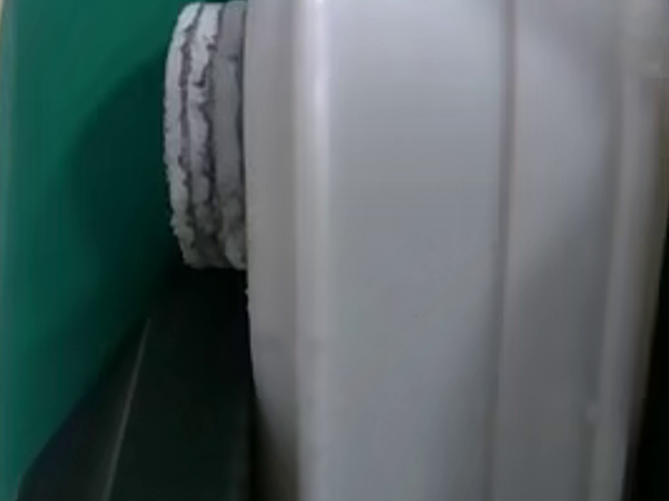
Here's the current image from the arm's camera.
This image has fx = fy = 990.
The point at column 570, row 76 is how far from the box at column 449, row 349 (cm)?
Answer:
1.9 cm
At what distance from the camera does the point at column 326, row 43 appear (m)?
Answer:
0.062 m
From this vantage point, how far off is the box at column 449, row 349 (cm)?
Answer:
6.3 cm
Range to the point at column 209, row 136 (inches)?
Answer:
2.9 in
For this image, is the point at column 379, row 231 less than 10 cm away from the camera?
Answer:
yes
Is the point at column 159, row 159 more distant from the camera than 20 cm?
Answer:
no
